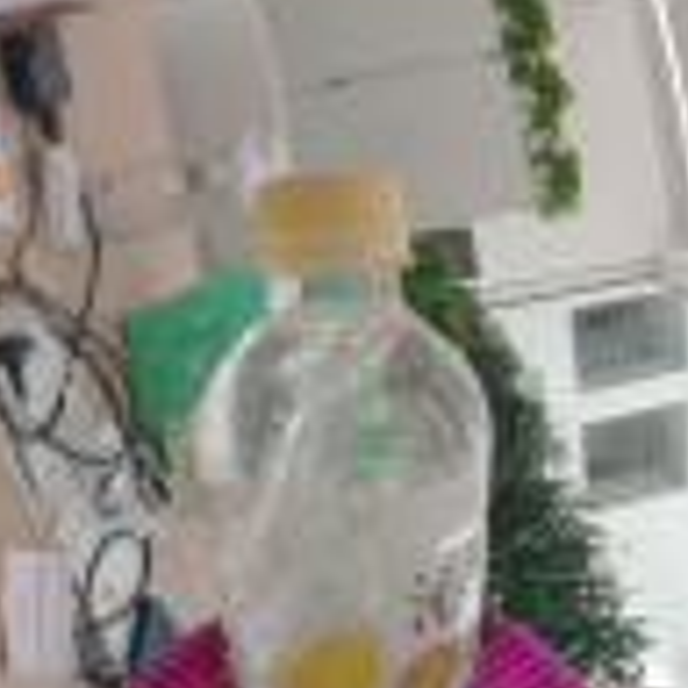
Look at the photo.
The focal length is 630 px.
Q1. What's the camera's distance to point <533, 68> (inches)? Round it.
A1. 110 in

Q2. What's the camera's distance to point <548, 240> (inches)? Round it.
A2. 269 in

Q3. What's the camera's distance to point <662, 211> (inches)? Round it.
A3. 267 in

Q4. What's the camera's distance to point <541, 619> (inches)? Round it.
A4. 105 in

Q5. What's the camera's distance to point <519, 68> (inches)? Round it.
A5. 110 in

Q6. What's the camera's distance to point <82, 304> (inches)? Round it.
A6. 22 in

